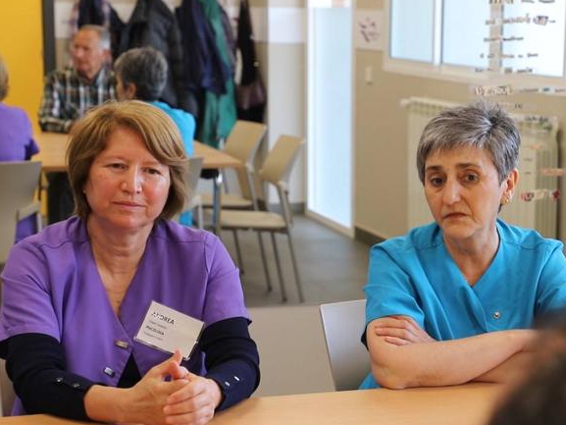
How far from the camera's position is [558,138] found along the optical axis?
4.66 m

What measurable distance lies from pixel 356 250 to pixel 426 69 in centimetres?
153

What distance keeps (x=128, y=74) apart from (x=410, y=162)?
211 centimetres

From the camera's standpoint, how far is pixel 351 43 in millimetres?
7377

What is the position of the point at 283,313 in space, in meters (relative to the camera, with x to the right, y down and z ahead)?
(0.00, 0.33, 3.12)

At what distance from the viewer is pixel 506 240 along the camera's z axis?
2.22 metres

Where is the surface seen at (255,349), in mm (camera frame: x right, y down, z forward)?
(-58, 292, 2054)

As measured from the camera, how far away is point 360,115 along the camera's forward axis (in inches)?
282

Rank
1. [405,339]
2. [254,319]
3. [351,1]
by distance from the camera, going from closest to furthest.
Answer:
1. [405,339]
2. [254,319]
3. [351,1]

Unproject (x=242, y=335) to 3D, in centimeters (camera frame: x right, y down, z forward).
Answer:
(-9, 26, 207)

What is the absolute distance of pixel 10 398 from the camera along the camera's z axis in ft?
6.96

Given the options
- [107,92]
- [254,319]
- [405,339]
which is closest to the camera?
[405,339]

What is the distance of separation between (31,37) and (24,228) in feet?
12.7

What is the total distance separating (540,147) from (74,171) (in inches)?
116

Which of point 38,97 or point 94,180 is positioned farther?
point 38,97

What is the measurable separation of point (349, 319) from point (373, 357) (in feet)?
1.11

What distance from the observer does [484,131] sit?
2.15m

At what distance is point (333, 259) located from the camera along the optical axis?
6749 millimetres

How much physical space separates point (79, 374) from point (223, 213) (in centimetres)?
364

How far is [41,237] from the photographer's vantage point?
209 centimetres

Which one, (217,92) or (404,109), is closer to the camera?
(404,109)

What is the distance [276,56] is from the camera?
26.6ft

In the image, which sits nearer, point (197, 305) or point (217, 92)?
point (197, 305)
